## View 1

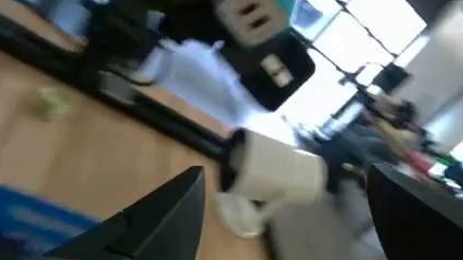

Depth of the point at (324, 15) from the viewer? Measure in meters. 4.22 metres
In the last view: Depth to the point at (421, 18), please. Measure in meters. 4.34 metres
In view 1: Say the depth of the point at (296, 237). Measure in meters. 2.44 metres
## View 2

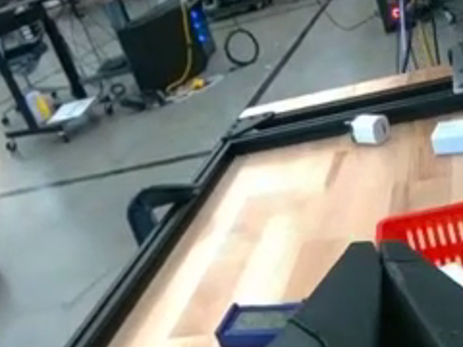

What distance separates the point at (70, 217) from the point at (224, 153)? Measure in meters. 2.46 metres
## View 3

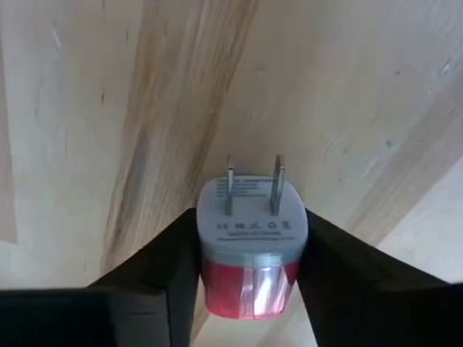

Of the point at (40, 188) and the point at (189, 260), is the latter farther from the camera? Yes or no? no
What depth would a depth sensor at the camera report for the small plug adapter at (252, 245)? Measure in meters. 0.08 metres
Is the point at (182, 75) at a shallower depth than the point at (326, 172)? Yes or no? yes
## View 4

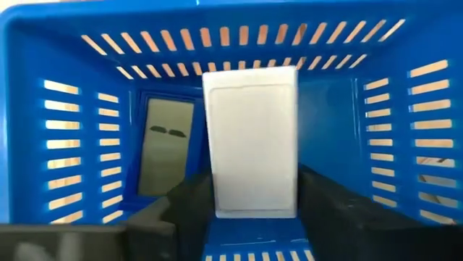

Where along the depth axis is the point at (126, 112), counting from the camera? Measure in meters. 0.12 metres
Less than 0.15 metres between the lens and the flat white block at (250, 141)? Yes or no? yes
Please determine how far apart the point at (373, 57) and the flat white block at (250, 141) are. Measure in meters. 0.07 metres
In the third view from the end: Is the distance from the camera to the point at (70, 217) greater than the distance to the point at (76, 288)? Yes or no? yes
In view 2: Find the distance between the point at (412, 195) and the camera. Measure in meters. 0.56 metres
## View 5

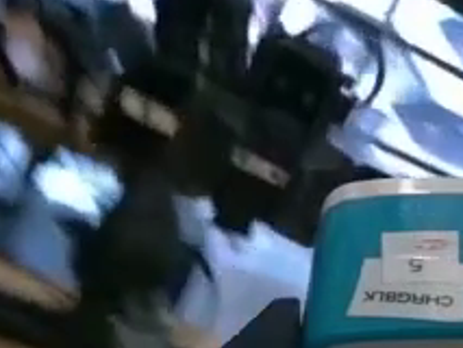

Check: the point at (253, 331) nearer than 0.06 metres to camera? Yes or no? no
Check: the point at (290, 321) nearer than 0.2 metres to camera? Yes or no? yes
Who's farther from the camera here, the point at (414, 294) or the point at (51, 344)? the point at (51, 344)
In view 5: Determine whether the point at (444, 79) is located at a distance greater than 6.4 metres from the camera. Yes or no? no
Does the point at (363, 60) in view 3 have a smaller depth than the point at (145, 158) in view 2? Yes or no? yes
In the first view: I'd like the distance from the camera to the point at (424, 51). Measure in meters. 4.41 metres
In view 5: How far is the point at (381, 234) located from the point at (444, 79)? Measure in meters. 4.28 metres
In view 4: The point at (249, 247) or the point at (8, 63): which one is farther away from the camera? the point at (249, 247)
